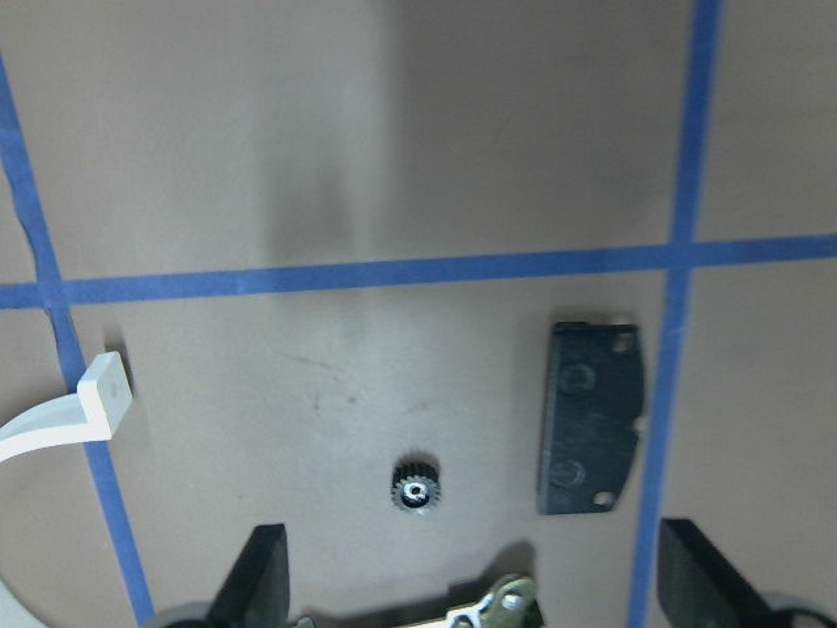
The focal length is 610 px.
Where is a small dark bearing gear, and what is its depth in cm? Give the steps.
Pixel: (416, 491)
Opposite edges: (415, 462), (415, 513)
Apparent size = 513 − 462 = 51 px
Physical size ≈ 2.4 cm
Depth = focal length × physical size / apparent size = 610 × 2.4 / 51 = 28.7 cm
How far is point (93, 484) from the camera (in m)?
0.271
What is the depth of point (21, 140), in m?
0.217
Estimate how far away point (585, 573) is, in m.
0.304
